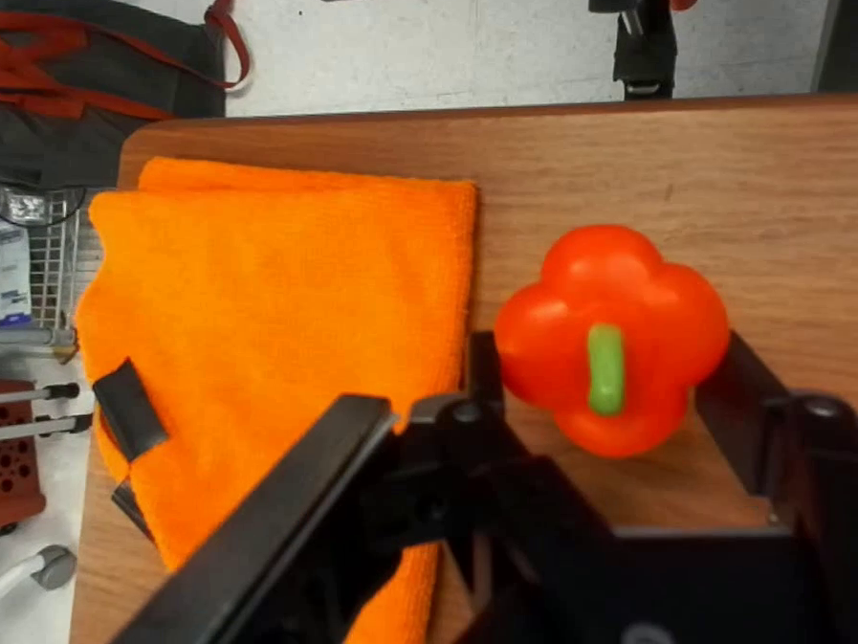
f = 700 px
Question: To approach the red-orange pepper at (612, 331), should a gripper at the image's centre head right or left in the picture?
Answer: Right

Question: If the red-orange pepper at (612, 331) were knocked straight sideways toward the farther of the photo's left and right edges, which edge would it head for, right or left?
Answer: Left

